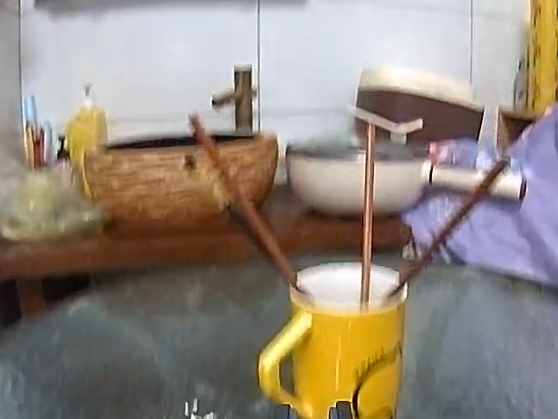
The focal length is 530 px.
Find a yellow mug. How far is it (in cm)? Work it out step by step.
Position in the image: (343, 348)
Opposite edges: (274, 337), (401, 355)
Size in pixels = √((401 − 274)² + (355 − 337)²) = 128 px
Real size ≈ 9.3 cm
Distance from the camera = focal length × real size / size in pixels = 530 × 9.3 / 128 = 38.5 cm
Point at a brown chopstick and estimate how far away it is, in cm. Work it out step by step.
Position in the image: (242, 204)
Opposite edges: (189, 117), (296, 288)
Size in pixels = √((296 − 189)² + (288 − 117)²) = 202 px
Real size ≈ 14.0 cm
Distance from the camera = focal length × real size / size in pixels = 530 × 14.0 / 202 = 36.7 cm
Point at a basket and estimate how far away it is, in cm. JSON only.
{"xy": [161, 180], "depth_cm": 85.4}
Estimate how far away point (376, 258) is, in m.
0.781
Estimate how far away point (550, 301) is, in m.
0.629
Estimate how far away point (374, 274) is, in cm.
41.3
